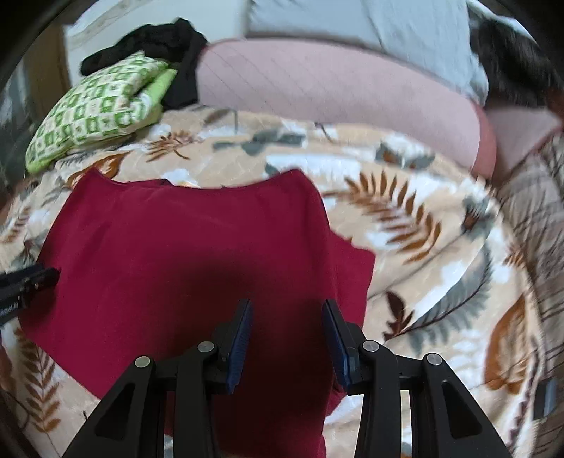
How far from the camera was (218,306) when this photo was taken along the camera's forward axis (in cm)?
14.2

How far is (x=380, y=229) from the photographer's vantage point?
0.781 ft

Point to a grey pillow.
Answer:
(370,31)

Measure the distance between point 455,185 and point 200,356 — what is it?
1.400ft

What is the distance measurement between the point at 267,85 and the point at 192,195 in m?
0.282

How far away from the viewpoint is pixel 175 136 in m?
0.357

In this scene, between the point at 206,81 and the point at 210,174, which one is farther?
the point at 206,81

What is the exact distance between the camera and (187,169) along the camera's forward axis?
0.893 ft

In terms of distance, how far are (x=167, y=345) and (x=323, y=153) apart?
0.294 metres

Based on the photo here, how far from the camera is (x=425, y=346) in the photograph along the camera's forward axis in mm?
158

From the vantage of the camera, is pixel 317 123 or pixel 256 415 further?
pixel 317 123

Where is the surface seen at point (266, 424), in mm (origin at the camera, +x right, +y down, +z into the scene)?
(-10, 102, 98)

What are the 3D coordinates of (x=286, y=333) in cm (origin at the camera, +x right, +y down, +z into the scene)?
(0.2, 5.3, 13.1)

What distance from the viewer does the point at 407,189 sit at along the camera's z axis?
0.883ft

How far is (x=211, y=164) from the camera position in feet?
0.900

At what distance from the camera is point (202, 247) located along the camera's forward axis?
168 mm

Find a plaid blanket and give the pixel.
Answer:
(535, 211)

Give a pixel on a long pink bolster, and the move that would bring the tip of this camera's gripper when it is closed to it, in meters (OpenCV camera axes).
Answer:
(335,92), offset (0.093, -0.320, 0.181)

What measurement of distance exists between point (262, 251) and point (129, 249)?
5.10 inches

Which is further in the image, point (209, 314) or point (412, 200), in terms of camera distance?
point (412, 200)
